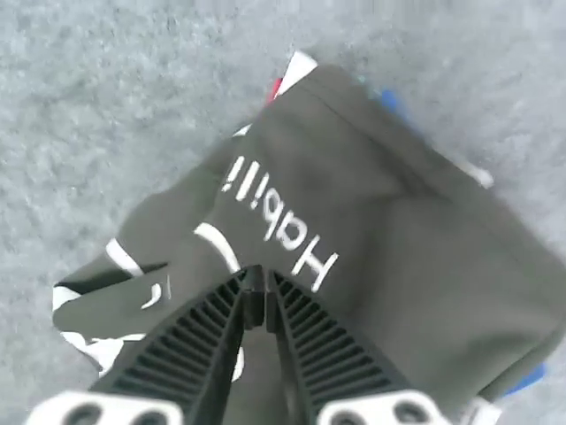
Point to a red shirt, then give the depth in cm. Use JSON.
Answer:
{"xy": [276, 88], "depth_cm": 22.5}

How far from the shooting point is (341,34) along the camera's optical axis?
23.2cm

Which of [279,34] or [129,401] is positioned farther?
[279,34]

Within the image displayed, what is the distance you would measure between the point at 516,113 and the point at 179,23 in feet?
0.704

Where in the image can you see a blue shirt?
(390,100)

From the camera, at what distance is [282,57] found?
0.742ft

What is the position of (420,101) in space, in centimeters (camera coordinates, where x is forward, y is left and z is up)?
(24.6, -7.9, 6.9)

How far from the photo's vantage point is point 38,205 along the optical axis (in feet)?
0.682

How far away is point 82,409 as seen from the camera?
7.1 cm

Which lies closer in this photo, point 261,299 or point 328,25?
point 261,299

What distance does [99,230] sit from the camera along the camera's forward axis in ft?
0.705

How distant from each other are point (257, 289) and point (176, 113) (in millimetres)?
134

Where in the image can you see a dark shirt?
(398, 239)

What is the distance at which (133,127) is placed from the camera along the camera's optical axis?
213 mm

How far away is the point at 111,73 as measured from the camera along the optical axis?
0.209 m

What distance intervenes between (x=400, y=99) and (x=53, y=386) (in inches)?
10.11

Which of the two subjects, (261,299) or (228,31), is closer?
(261,299)

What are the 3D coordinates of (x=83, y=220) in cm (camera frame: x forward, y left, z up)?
(21.3, 11.1, -0.4)

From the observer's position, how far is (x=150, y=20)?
210 mm

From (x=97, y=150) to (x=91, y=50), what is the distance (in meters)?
0.051
